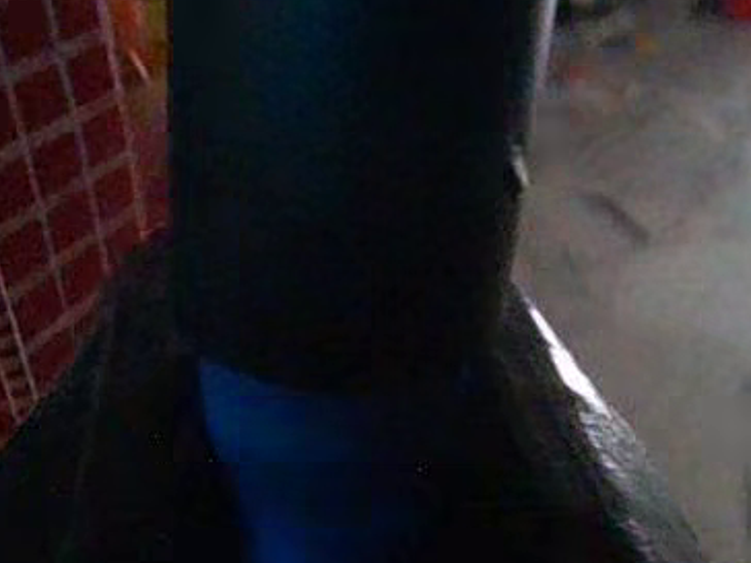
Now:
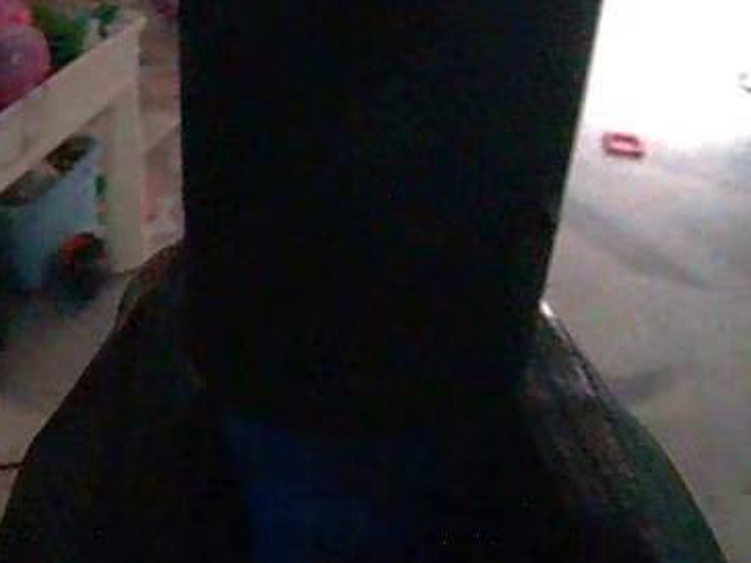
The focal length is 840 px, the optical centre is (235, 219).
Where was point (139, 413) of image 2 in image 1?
on the gripper
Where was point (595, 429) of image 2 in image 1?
on the gripper
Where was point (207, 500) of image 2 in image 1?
on the gripper
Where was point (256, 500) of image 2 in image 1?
on the gripper
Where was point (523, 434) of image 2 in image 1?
on the gripper
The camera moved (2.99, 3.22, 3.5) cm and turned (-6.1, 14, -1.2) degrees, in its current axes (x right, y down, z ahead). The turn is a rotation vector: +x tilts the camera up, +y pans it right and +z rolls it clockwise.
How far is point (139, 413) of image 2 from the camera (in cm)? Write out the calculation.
Same point in image 1: it moves with the camera, so can't triangulate
Depth by eye ≈ 6.2 cm
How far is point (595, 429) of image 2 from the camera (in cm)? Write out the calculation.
Same point in image 1: it moves with the camera, so can't triangulate
Depth by eye ≈ 6.3 cm
